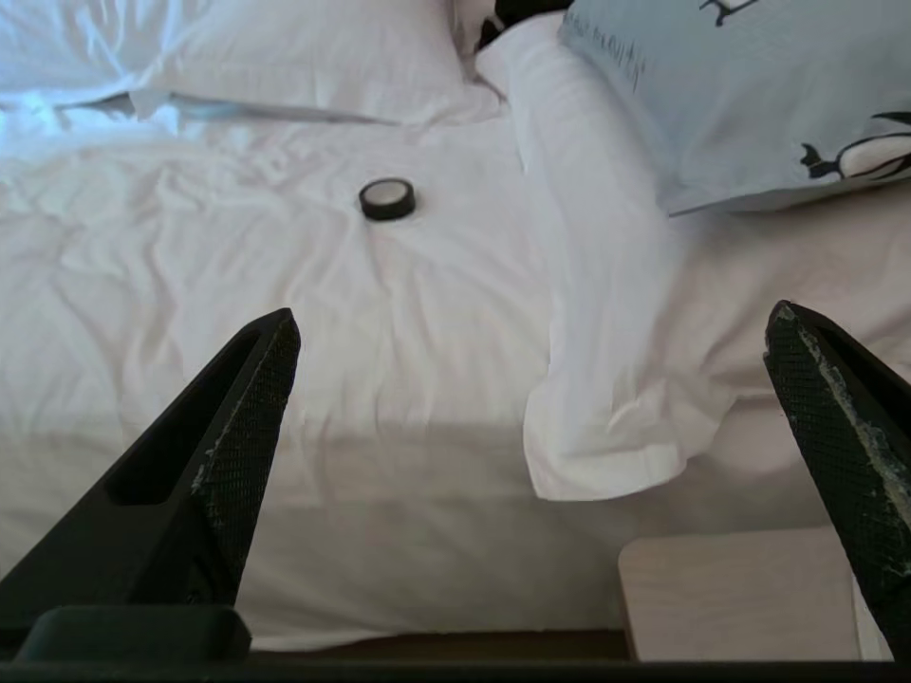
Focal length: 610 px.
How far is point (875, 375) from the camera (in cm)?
9.7
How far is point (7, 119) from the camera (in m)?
0.885
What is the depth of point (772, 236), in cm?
35.0
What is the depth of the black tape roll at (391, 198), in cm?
58.8
